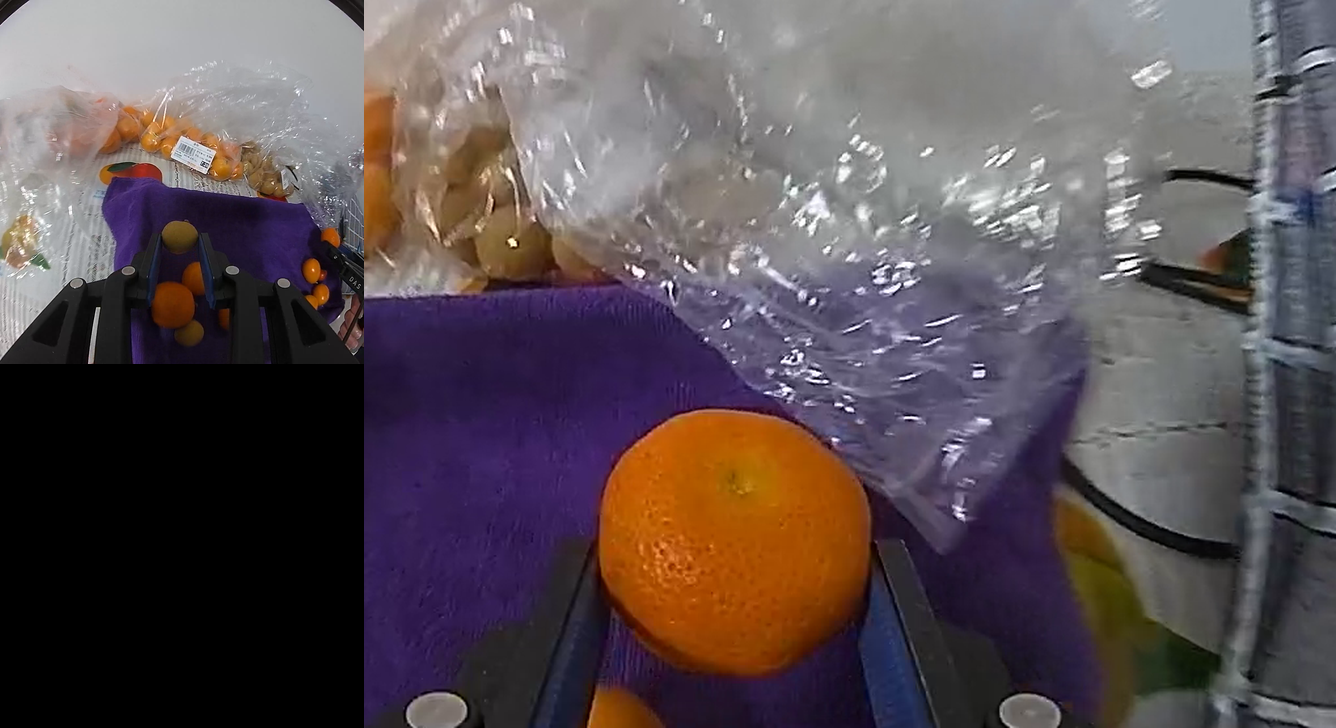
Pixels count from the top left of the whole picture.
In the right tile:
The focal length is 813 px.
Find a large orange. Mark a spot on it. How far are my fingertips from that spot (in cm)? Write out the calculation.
Where the fingertips would meet: at (737, 579), depth ≈ 12.9 cm
Large orange: at (737, 541), depth ≈ 10.3 cm
Forward = object depth − fingertip depth = 10.3 − 12.9 = -2.6 cm
Right of the fingertips ≈ 0.0 cm
Down from the fingertips ≈ -1.3 cm
Distance = √(forward² + right² + down²) = √((-2.6)² + 0.0² + (-1.3)²) = 2.9 cm
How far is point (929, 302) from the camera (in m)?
0.146
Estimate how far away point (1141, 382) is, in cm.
19.3
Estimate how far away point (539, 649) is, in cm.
8.9
